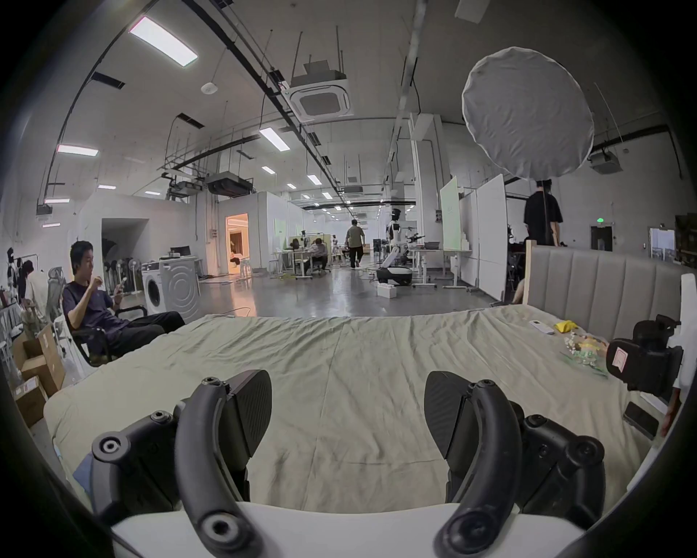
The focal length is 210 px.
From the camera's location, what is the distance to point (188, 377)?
456mm

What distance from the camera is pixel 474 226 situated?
313.8cm

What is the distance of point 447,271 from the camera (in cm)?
492.6

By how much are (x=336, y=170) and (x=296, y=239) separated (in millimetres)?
3178

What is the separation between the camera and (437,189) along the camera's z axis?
508.1 cm

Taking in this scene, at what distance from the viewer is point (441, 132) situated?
485.2 cm

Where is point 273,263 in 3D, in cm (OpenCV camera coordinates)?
(-250.4, -54.4, 655.1)

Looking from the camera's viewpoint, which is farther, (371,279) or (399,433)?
(371,279)

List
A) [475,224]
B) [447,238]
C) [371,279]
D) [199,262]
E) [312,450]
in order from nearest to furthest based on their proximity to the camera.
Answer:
[312,450] → [475,224] → [447,238] → [371,279] → [199,262]

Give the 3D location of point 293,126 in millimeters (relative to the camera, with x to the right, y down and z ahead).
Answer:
(-1191, -3320, 3561)

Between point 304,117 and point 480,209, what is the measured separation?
3.430m

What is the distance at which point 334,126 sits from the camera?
5.113 m

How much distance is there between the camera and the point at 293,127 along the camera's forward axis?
142.36 inches

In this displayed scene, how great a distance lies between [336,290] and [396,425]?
3.661m

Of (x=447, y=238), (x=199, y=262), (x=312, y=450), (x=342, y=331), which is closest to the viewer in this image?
(x=312, y=450)

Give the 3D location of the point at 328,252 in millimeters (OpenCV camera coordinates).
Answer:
(-638, -856, 6423)

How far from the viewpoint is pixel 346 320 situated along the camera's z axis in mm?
972

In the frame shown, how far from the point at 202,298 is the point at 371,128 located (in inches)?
252.10

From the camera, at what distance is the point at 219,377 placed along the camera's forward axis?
1.597 feet

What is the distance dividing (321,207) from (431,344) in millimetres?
7000

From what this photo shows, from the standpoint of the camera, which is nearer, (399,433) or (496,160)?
(399,433)

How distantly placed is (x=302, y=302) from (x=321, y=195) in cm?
525.6

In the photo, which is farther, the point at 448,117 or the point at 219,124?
the point at 448,117
